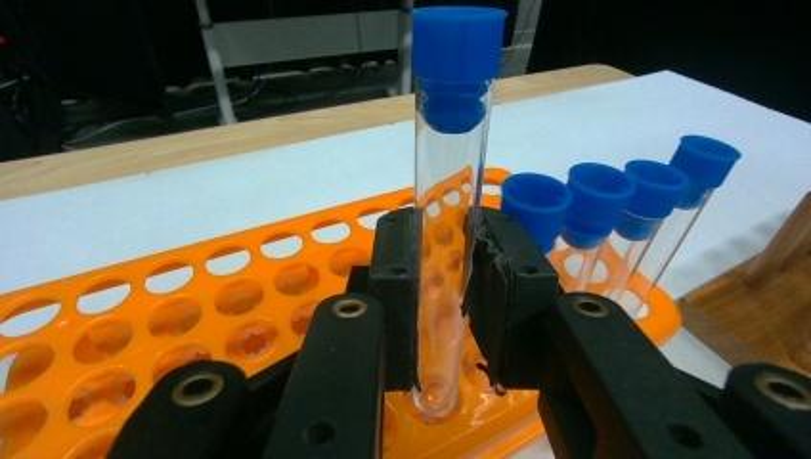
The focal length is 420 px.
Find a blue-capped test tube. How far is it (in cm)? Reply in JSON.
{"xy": [660, 180], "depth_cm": 11.6}
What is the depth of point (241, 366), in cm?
13.1
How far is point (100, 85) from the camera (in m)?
1.503
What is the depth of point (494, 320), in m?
0.079
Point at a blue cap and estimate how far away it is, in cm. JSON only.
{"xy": [536, 197], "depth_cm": 8.8}
